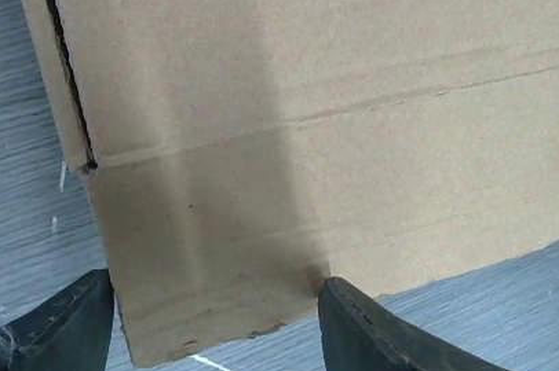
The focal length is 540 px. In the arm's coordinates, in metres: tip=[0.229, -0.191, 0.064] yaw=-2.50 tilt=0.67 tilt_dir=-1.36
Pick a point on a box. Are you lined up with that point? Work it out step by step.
Box: pixel (386, 87)
Going straight down, the gripper lands at: (211, 278)
Offset right in the picture ≈ 0.045 m
Offset up in the picture ≈ 0.051 m
Picture right, in the arm's axes = (cos(yaw), sin(yaw)) = (cos(-2.50), sin(-2.50)) = (-0.801, -0.598)
Picture up, in the arm's axes = (-sin(yaw), cos(yaw)) = (0.598, -0.801)
Move = offset right · picture right + offset up · picture up = 0.045 · (-0.801, -0.598) + 0.051 · (0.598, -0.801) = (-0.006, -0.068) m
Target = tip + move = (0.229, -0.191) + (-0.006, -0.068) = (0.223, -0.259) m
Length of the move = √((-0.006)² + (-0.068)²) = 0.068 m
Lined up (within 0.02 m)? 0.068 ≥ 0.02, so no
